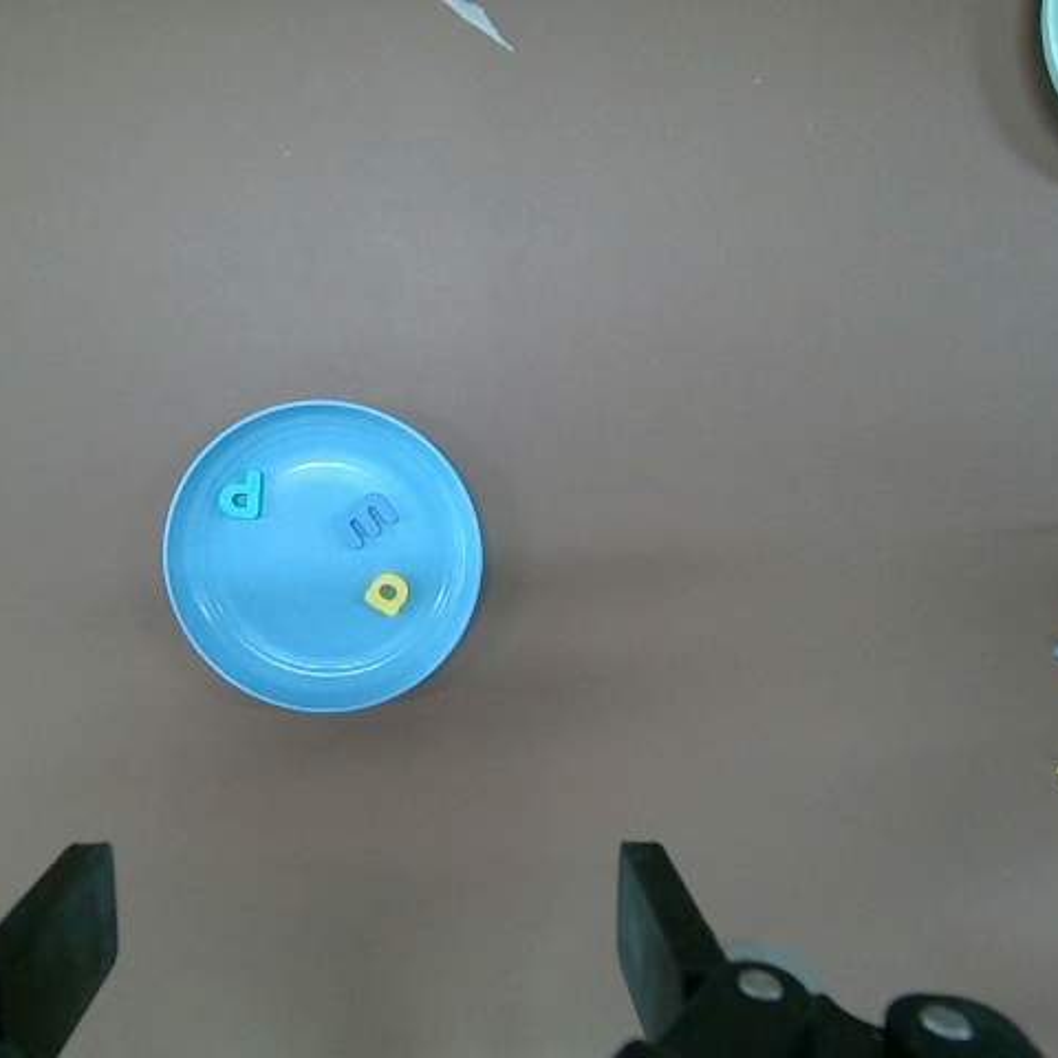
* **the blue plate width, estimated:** 19.9 cm
